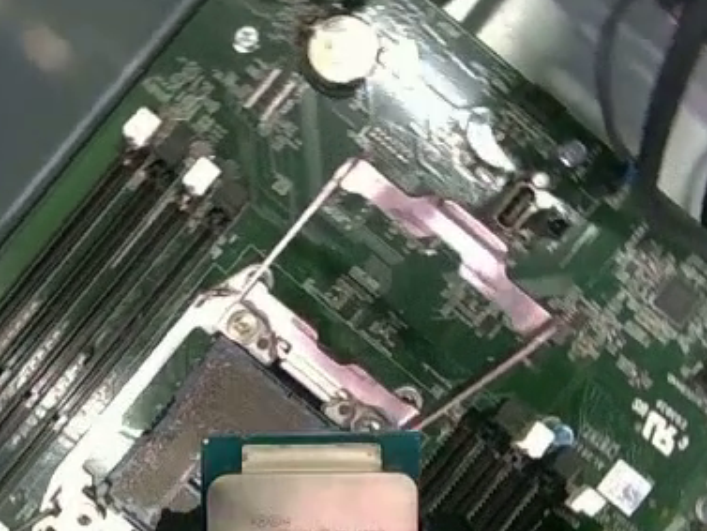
Q1. please estimate depth for pixel <559, 265>
Options: 8.9 in | 17.4 in | 4.6 in | 2.4 in
A1. 8.9 in

Q2. please estimate depth for the green board seen at <646, 346>
Options: 57.9 in | 16.8 in | 9.1 in | 31.2 in
A2. 9.1 in

Q3. please estimate depth for pixel <32, 460>
Options: 4.5 in | 8.1 in | 14.5 in | 2.5 in
A3. 8.1 in

Q4. please estimate depth for pixel <376, 408>
Options: 8.2 in | 14.9 in | 27.0 in | 49.1 in
A4. 8.2 in

Q5. please estimate depth for pixel <497, 83>
Options: 8.9 in | 14.9 in
A5. 8.9 in

Q6. please estimate depth for pixel <302, 121>
Options: 5.9 in | 8.5 in
A6. 8.5 in

Q7. How far does the camera sit from pixel <14, 207>?
Options: 7.8 in | 5.5 in
A7. 7.8 in

